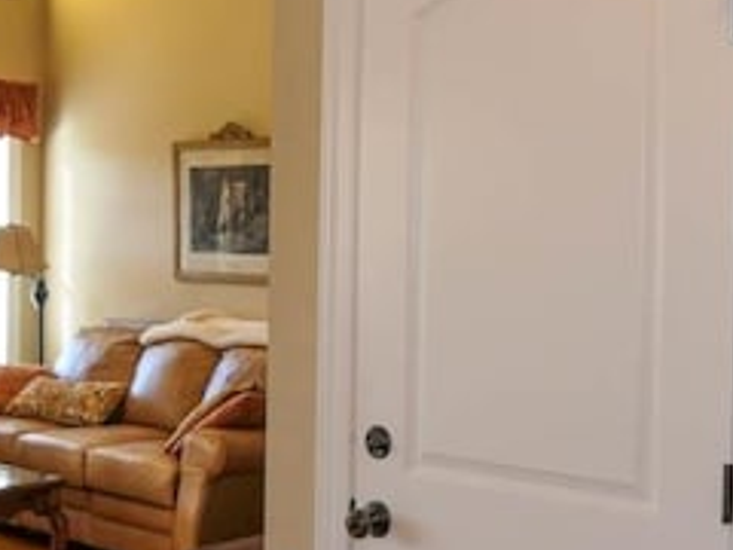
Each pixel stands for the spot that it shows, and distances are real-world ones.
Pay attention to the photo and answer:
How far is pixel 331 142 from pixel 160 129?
481cm

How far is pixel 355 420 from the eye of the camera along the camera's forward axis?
8.31 feet

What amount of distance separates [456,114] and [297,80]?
0.42 meters

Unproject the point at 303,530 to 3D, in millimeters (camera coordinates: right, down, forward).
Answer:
(-123, 511, 2647)

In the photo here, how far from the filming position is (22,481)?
208 inches

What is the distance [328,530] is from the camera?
2581mm

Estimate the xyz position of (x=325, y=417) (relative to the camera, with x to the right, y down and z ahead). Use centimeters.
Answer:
(-8, 28, 258)

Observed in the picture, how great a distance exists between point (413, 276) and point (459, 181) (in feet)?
0.67

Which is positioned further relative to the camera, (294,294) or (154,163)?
(154,163)

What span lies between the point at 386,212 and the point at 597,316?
505 mm

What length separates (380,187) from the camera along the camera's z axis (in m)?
2.48

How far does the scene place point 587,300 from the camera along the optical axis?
7.09 ft

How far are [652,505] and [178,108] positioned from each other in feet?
17.7

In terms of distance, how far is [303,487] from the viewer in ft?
8.67

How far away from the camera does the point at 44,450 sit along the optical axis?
594 cm

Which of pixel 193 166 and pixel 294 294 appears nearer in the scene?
pixel 294 294

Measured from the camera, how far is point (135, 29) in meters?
7.32

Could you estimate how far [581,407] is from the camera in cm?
218

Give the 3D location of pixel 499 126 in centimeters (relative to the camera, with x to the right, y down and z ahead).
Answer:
(23, -26, 228)

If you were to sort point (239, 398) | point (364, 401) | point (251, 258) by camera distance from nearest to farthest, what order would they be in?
point (364, 401) → point (239, 398) → point (251, 258)

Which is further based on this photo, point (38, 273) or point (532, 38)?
point (38, 273)

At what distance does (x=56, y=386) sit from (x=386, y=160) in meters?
4.41

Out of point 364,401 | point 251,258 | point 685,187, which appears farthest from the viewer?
point 251,258
